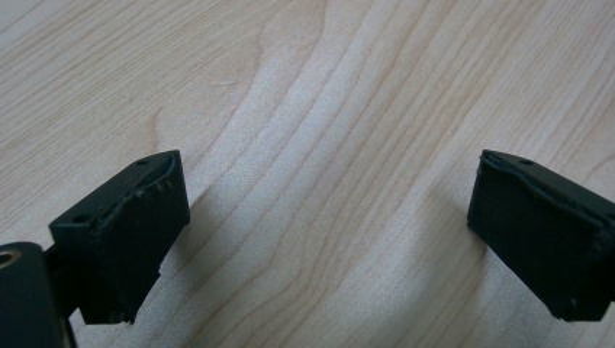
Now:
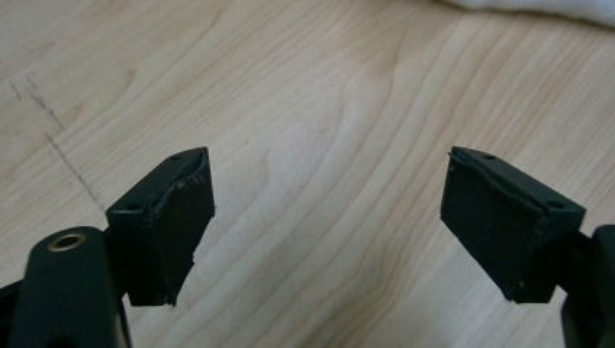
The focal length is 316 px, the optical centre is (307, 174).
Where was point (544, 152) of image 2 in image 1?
[506, 101]
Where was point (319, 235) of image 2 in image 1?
[222, 216]
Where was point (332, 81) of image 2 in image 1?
[249, 23]
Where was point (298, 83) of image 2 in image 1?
[204, 26]
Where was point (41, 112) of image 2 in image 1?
out of view
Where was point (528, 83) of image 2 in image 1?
[486, 21]
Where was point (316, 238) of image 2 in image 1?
[217, 220]
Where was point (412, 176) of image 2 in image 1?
[346, 135]
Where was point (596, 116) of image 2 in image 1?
[564, 58]
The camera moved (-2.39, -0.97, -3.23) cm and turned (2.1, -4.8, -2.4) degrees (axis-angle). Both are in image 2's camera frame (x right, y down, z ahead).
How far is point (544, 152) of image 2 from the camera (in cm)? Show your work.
Match in image 1: (506, 101)
Lens distortion: small
With the camera's turn undone = (506, 101) rotated by (-2.1, 4.8, 2.4) degrees = (546, 119)
Disparity in y = 119 - 152 = -33 px
Pixels from centre = 119 - 174 = -55 px
Depth = (focal length · move down - pixels from centre · move ahead) / disparity = (316 · (-0.97) - (-55) · (-3.23)) / (-33) = (-306.52 - 177.65) / (-33) = -484.17 / (-33) = 14.7 cm
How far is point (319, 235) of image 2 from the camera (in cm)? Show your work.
Match in image 1: (222, 216)
Lens distortion: small
With the camera's turn undone = (222, 216) rotated by (-2.1, 4.8, 2.4) degrees = (248, 224)
Disparity in x = 248 - 319 = -71 px
Pixels from centre = 248 - 307 = -59 px
Depth = (focal length · move right - pixels from centre · move ahead) / disparity = (316 · (-2.39) - (-59) · (-3.23)) / (-71) = (-755.24 - 190.57) / (-71) = -945.81 / (-71) = 13.3 cm
